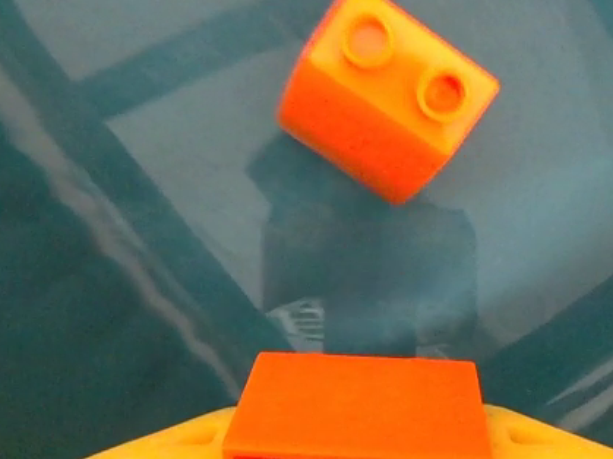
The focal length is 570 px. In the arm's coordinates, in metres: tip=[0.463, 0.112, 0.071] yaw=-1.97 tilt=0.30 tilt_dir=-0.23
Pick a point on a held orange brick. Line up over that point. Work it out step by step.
Held orange brick: pixel (359, 437)
Where the gripper would land: (366, 435)
Gap right in the image ≈ -0.001 m
Gap up in the image ≈ 0.012 m
Image right, in the arm's axes = (cos(yaw), sin(yaw)) = (cos(-1.97), sin(-1.97)) = (-0.389, -0.921)
Image up, in the arm's axes = (-sin(yaw), cos(yaw)) = (0.921, -0.389)
Move = gap right · image right + gap up · image up = -0.001 · (-0.389, -0.921) + 0.012 · (0.921, -0.389) = (0.011, -0.004) m
Target = tip + move = (0.463, 0.112) + (0.011, -0.004) = (0.474, 0.108) m
Distance to move = √(0.011² + (-0.004)²) = 0.012 m
Lined up before moving (within 0.02 m)? 0.012 < 0.02, so yes
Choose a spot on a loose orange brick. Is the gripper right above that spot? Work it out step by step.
Loose orange brick: pixel (388, 86)
Where the gripper would land: (366, 435)
Gap right in the image ≈ 0.002 m
Gap up in the image ≈ 0.056 m
Image right, in the arm's axes = (cos(yaw), sin(yaw)) = (cos(-1.97), sin(-1.97)) = (-0.389, -0.921)
Image up, in the arm's axes = (-sin(yaw), cos(yaw)) = (0.921, -0.389)
Move = gap right · image right + gap up · image up = 0.002 · (-0.389, -0.921) + 0.056 · (0.921, -0.389) = (0.051, -0.024) m
Target = tip + move = (0.463, 0.112) + (0.051, -0.024) = (0.514, 0.088) m
Distance to move = √(0.051² + (-0.024)²) = 0.056 m
Lined up (within 0.02 m)? 0.056 ≥ 0.02, so no
